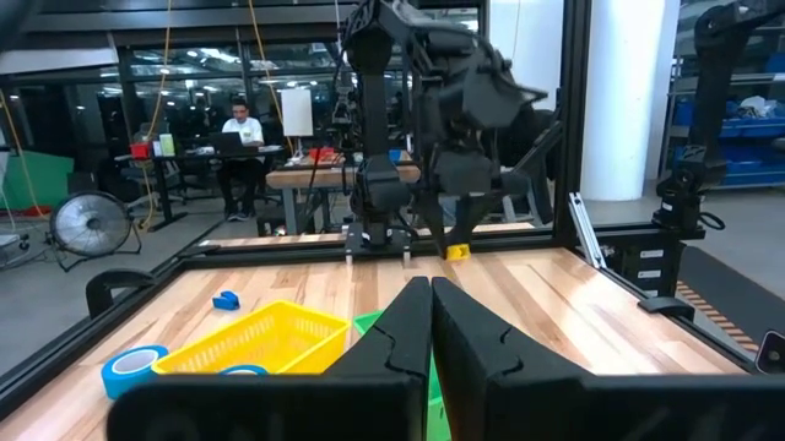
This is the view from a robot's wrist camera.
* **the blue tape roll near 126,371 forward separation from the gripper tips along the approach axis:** 22 centimeters.
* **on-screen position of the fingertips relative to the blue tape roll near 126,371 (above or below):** Above.
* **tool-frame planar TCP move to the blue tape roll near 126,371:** Left by 28 centimeters; down by 22 centimeters.
